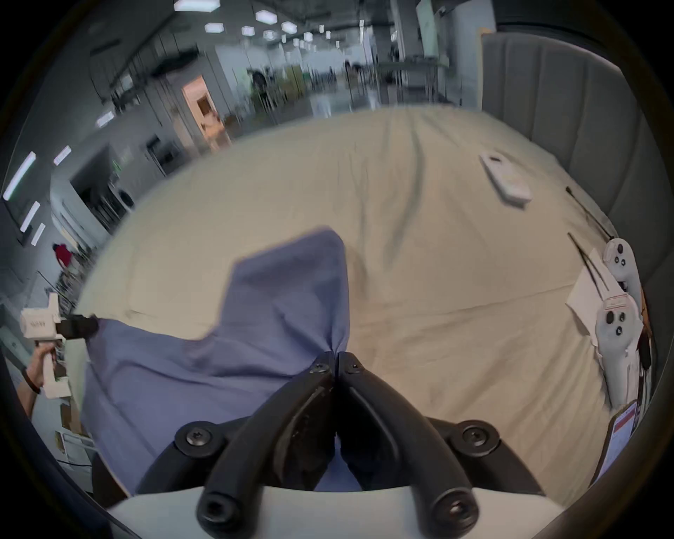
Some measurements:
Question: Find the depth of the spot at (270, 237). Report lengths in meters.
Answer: about 0.237 meters

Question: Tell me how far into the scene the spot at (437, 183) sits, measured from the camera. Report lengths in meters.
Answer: about 0.229 meters

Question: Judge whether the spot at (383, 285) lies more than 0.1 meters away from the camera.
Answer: yes

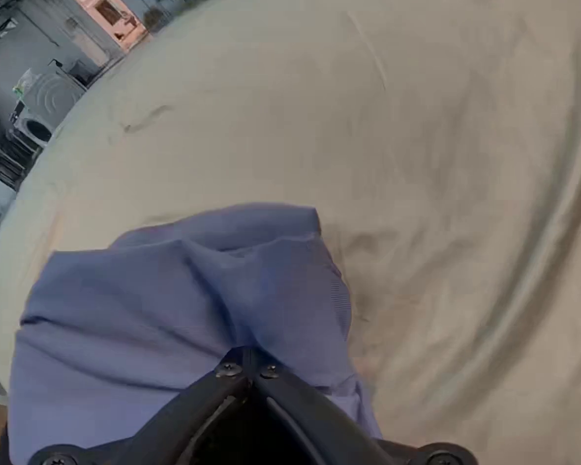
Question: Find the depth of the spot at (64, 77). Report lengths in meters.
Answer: about 1.825 meters

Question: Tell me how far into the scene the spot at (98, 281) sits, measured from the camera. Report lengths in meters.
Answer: about 0.111 meters

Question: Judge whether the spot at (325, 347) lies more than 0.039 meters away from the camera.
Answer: yes

